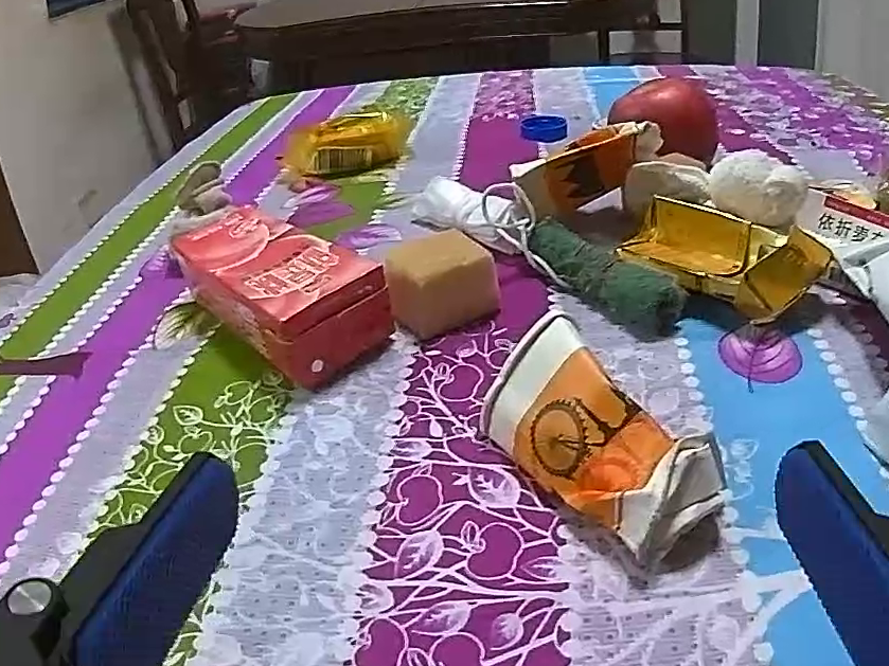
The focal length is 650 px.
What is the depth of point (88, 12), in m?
1.531
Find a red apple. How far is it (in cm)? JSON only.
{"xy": [671, 102], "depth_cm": 41.0}
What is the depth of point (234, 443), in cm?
24.1
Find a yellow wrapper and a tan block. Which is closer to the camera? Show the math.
Yellow wrapper: pixel (347, 144), depth ≈ 48.4 cm
Tan block: pixel (441, 279), depth ≈ 29.0 cm
Compare the depths: 29.0 < 48.4
Closer: tan block
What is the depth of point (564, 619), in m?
0.170
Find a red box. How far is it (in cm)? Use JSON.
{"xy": [305, 302], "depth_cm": 25.8}
